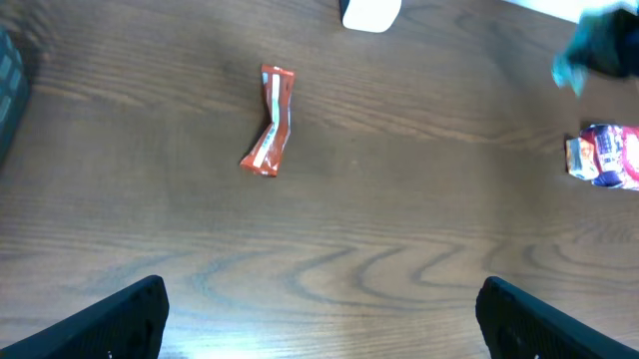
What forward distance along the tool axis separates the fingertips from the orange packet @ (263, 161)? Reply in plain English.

Moving straight along its axis, the tool tip reaches the level of the orange packet @ (263, 161) after 327 millimeters.

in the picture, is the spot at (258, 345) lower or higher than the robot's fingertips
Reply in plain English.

The spot at (258, 345) is lower in the picture.

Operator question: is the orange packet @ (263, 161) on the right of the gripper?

no

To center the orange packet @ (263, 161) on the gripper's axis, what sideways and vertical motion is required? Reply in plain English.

To line the gripper up with the orange packet @ (263, 161) in its own frame, it should move 79 millimeters left and 95 millimeters down.

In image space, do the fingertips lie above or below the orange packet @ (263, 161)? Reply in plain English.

The fingertips appear below the orange packet @ (263, 161) in the image.

